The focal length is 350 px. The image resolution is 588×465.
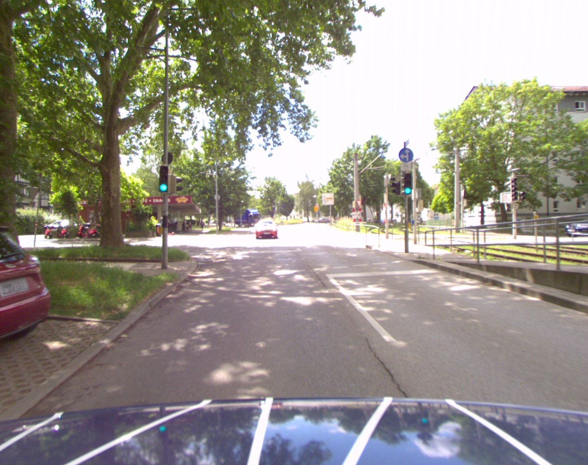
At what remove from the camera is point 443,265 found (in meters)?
11.1

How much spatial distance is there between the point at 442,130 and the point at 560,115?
970 centimetres

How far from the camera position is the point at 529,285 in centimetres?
698

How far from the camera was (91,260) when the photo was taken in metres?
11.6

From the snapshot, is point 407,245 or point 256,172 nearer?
point 407,245

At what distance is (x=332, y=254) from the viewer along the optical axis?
1568 cm

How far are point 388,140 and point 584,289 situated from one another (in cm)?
5628

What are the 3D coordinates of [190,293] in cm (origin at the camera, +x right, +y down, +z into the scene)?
(-247, 143, 814)

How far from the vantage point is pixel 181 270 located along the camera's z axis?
11340 millimetres

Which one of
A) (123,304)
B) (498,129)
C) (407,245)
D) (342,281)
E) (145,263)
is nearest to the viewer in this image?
(123,304)

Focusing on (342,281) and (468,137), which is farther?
(468,137)

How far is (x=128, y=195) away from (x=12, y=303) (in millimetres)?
25096

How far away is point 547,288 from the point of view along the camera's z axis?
6.56 meters

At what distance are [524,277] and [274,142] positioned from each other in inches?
504

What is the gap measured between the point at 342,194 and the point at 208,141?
37.1 meters

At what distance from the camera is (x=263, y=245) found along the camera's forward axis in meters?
21.0

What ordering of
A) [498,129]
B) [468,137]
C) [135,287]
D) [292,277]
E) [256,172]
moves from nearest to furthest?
[135,287], [292,277], [498,129], [468,137], [256,172]

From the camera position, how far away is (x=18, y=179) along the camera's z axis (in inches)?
248

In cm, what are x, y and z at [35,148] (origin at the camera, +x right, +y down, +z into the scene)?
(-705, -228, 898)

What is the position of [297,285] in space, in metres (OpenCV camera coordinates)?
(0.04, 1.34, 9.02)

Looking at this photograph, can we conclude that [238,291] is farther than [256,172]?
No

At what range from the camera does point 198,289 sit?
8567 millimetres

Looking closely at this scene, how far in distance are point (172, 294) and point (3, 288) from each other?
452 cm
